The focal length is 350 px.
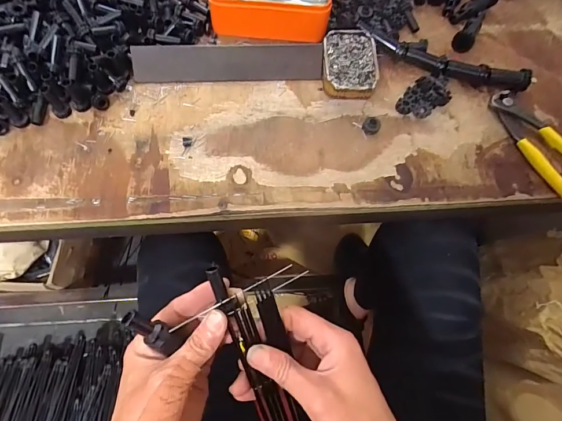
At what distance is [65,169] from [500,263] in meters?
0.56

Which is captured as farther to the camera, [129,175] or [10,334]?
[10,334]

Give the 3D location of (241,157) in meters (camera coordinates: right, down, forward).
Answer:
(-0.044, -0.057, 0.378)

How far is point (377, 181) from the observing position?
375 millimetres

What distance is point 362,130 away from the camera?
0.40m

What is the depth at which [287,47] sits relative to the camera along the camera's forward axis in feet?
1.32

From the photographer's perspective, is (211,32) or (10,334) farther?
(10,334)

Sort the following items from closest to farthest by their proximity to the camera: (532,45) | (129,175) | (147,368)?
(147,368) → (129,175) → (532,45)

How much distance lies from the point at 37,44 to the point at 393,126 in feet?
1.30

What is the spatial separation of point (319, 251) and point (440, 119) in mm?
582

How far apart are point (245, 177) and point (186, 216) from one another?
0.07m

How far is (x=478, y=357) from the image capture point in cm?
40.1

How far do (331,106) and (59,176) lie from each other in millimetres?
304

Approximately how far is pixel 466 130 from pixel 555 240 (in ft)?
0.63

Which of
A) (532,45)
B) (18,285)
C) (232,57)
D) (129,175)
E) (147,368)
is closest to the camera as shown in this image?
(147,368)

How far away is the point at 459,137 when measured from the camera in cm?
39.8

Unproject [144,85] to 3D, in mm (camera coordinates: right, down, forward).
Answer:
(-159, -146, 403)

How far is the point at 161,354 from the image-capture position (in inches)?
10.02

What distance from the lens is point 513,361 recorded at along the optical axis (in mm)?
461

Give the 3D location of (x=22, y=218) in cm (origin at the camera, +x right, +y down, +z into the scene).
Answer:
(-25.5, 0.8, 33.7)

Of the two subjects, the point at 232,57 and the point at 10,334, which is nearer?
the point at 232,57

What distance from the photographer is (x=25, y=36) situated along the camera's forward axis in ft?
1.22

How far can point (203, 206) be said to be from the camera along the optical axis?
0.35m
